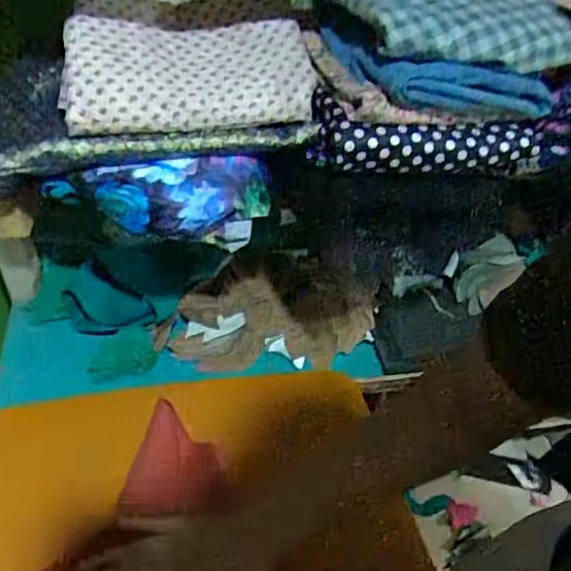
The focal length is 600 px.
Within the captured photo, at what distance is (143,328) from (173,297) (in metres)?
0.072

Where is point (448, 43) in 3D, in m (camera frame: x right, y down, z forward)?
(0.152, -0.225, 0.558)

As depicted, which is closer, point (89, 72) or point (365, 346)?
point (89, 72)

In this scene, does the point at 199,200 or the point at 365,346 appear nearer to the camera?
the point at 199,200

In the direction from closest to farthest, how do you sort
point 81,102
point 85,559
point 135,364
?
point 85,559, point 81,102, point 135,364

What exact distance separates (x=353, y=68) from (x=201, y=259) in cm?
38.3

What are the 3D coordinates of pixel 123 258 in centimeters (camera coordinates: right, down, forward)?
(-23.2, -3.9, 85.6)

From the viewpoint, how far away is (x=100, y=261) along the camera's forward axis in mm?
862

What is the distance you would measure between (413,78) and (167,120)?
0.244 metres

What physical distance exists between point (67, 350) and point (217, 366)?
21.7 cm

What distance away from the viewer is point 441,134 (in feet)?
2.026

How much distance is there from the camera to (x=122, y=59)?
59.8 centimetres

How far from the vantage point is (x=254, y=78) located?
0.620m

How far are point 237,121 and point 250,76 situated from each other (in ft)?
0.165

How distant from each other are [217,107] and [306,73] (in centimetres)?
10.3

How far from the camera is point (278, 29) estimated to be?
0.625 m

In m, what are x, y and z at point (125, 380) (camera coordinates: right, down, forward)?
(-0.209, 0.124, 0.780)

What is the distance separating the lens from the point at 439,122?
61.5 cm

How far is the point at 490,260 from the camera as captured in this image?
2.988 feet

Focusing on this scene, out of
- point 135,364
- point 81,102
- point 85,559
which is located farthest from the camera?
point 135,364

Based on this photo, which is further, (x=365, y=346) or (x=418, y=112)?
(x=365, y=346)

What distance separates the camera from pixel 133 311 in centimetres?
84.5

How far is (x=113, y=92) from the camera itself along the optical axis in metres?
0.580
